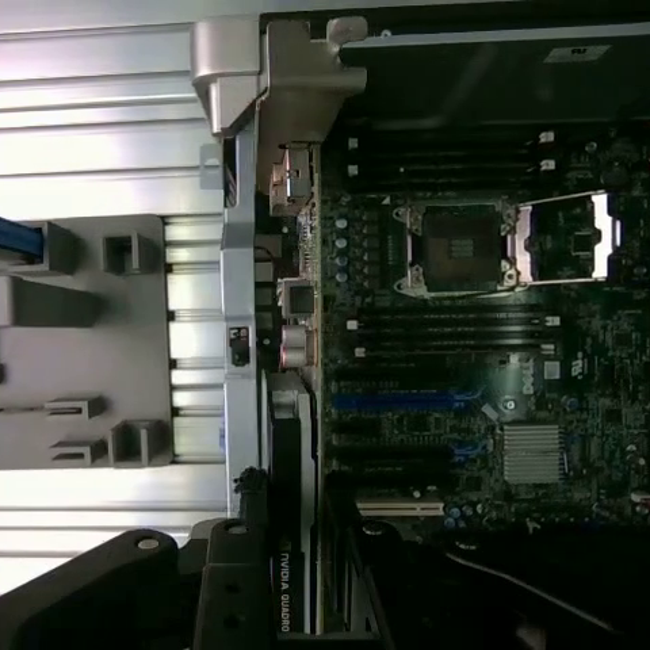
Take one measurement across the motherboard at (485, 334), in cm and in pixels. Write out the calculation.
Physical size ≈ 26.6 cm
Endpoints: (485, 183), (485, 527)
Apparent size = 527 − 183 = 344 px
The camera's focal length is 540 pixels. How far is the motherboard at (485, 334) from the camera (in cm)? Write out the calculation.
Distance from the camera = focal length × physical size ÷ apparent size = 540 × 26.6 ÷ 344 = 41.8 cm
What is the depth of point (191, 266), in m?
0.445
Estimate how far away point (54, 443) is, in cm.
44.7
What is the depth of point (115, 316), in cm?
44.4
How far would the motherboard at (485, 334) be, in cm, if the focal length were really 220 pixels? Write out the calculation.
Distance from the camera = focal length × physical size ÷ apparent size = 220 × 26.6 ÷ 344 = 17.0 cm
